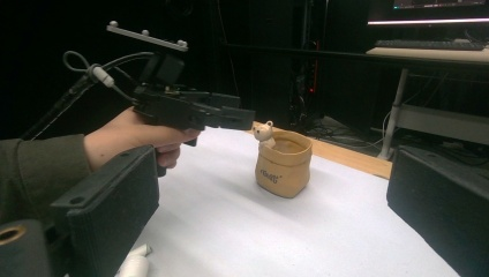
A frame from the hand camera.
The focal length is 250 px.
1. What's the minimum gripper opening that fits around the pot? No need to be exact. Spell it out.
eight centimetres
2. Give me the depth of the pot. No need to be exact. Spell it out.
thirty-four centimetres
